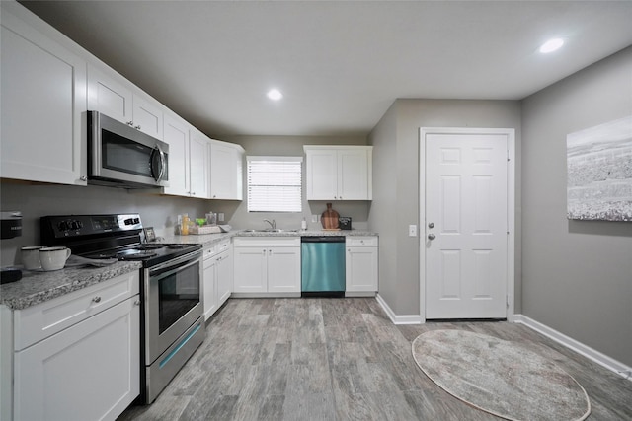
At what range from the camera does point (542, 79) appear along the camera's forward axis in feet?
7.55

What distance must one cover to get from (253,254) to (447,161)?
2.77 meters

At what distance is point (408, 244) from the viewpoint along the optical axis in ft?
8.91

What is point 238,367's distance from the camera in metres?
1.96

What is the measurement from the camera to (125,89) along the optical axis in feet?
6.09

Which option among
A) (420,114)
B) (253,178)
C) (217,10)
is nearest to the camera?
(217,10)

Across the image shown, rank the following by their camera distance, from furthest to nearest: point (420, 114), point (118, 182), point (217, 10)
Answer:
point (420, 114) > point (118, 182) > point (217, 10)

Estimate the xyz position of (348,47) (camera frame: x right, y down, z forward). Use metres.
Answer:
(0.24, -1.24, 1.83)

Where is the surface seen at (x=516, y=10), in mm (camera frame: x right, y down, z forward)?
(1250, -1247, 1498)

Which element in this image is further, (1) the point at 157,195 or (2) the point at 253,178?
(2) the point at 253,178

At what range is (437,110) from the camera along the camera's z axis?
8.89ft

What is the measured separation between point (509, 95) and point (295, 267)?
10.8 feet

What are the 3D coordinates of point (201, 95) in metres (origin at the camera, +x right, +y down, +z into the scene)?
(-1.24, -1.26, 2.62)

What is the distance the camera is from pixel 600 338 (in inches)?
78.5

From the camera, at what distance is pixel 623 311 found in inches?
73.4

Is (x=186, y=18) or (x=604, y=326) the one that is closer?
(x=186, y=18)

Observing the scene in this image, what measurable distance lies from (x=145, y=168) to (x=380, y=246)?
283cm

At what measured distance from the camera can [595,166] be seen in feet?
6.59

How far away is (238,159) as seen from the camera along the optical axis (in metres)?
3.84

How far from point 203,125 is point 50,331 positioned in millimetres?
3183

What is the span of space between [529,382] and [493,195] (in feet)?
5.84

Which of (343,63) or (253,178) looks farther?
(253,178)

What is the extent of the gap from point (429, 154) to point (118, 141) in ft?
9.36
